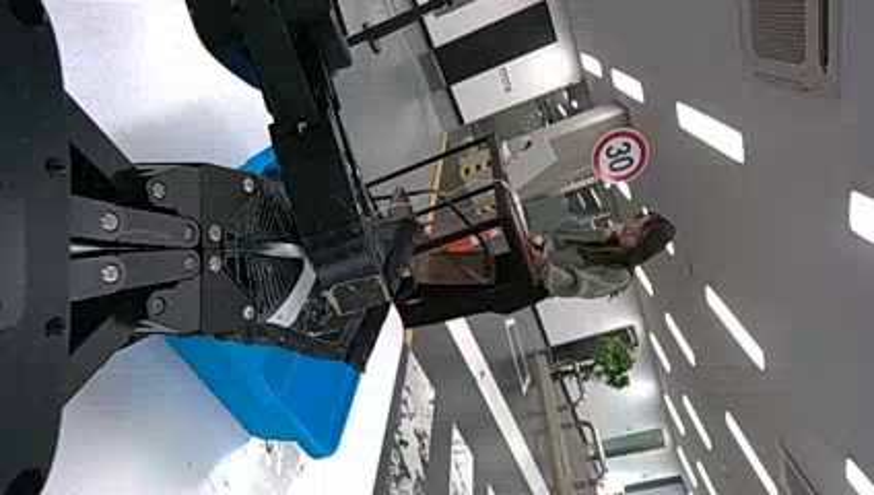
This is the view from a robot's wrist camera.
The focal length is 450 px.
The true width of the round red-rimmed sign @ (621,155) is 0.4 meters.
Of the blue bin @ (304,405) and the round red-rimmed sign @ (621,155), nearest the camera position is the blue bin.
